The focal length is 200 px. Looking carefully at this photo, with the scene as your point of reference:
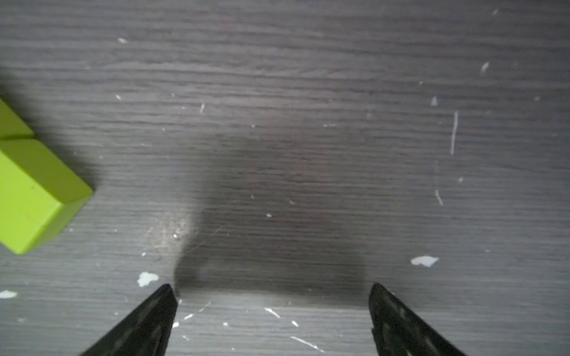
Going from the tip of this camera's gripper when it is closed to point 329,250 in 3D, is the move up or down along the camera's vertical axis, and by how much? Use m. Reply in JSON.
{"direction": "up", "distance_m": 0.020}

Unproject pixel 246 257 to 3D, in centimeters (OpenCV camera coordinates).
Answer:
(-1.4, 3.5, 9.4)

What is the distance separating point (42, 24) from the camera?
7.2 centimetres

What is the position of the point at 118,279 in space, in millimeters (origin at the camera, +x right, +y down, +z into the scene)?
(-77, 45, 97)

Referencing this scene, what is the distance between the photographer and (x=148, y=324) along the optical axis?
0.246 ft

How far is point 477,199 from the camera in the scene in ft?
0.285

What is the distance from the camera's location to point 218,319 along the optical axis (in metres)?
0.102

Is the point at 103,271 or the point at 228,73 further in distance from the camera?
the point at 103,271

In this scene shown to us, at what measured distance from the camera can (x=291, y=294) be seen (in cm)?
9.8

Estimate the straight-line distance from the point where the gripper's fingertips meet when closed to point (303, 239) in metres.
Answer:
0.028

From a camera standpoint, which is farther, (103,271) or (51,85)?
(103,271)

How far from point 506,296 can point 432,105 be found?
0.097 m

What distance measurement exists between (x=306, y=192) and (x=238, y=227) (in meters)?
0.034

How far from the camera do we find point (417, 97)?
78 millimetres

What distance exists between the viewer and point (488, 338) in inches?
4.04

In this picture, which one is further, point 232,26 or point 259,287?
point 259,287

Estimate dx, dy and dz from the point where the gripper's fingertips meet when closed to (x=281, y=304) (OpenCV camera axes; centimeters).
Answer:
(0.2, 0.7, 0.4)

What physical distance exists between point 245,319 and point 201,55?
11.4 centimetres

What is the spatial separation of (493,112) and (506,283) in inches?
3.04

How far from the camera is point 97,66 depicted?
7.4 cm

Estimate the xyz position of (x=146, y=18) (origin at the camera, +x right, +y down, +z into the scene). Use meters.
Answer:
(-0.046, -0.053, 0.071)

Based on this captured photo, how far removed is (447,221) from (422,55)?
0.217ft

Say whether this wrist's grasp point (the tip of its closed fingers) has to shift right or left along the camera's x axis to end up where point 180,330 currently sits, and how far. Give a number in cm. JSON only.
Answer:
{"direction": "left", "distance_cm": 5.0}

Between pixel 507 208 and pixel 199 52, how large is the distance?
0.466 ft

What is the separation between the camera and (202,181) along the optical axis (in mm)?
86
